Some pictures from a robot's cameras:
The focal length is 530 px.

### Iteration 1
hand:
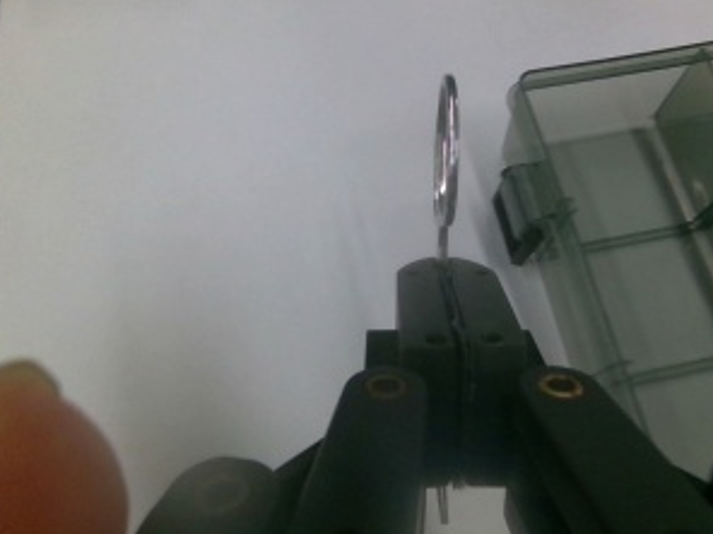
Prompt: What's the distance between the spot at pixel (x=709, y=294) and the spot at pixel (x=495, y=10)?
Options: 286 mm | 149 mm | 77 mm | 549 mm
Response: 149 mm


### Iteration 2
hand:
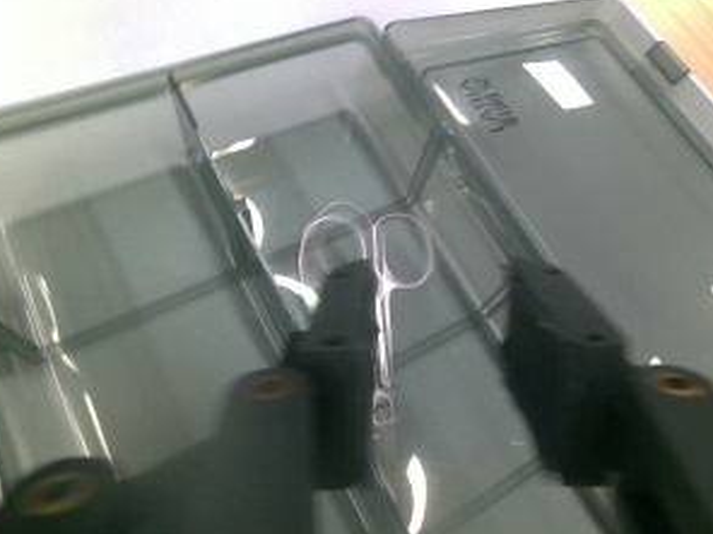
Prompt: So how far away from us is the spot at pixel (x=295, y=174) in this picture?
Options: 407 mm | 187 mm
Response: 187 mm

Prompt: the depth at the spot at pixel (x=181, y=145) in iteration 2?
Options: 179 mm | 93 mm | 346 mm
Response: 179 mm

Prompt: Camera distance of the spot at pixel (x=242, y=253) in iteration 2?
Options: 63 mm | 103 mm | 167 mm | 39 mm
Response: 167 mm

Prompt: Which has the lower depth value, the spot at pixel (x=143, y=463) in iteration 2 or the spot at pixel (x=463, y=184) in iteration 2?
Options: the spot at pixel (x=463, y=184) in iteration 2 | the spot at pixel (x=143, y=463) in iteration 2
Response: the spot at pixel (x=143, y=463) in iteration 2

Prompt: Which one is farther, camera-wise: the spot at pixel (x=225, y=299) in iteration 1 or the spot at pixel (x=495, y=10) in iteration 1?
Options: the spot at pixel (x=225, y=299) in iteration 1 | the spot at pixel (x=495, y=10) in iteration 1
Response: the spot at pixel (x=495, y=10) in iteration 1

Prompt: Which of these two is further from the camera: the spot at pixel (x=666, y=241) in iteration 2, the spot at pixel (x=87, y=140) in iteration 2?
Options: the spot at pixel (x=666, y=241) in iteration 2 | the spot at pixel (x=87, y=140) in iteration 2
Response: the spot at pixel (x=666, y=241) in iteration 2

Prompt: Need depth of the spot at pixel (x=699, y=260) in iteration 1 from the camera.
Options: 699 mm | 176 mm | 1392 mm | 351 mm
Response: 176 mm

